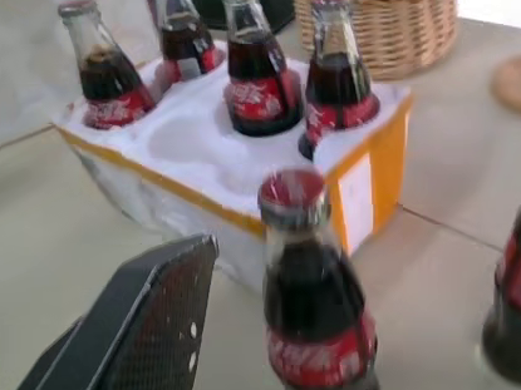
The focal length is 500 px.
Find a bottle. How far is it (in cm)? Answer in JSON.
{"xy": [320, 325], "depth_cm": 21.9}
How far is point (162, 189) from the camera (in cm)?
34.9
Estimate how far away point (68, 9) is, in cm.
35.0
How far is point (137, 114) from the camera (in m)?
0.40
